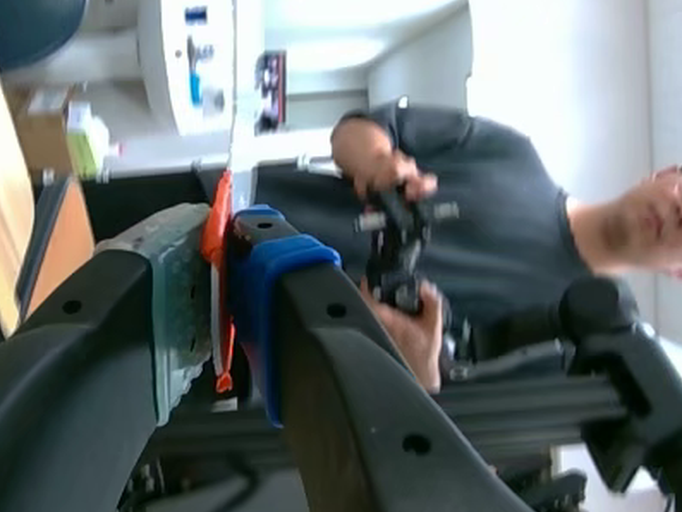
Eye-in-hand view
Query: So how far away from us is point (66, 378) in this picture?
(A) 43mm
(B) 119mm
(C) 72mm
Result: C
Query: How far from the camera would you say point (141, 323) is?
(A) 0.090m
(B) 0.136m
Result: A
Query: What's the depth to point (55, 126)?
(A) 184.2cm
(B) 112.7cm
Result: A
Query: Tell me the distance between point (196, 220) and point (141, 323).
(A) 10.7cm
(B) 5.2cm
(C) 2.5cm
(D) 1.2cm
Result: C
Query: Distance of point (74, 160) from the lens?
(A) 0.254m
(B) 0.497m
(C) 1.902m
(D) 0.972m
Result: C
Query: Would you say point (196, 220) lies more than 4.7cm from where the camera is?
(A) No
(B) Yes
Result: B
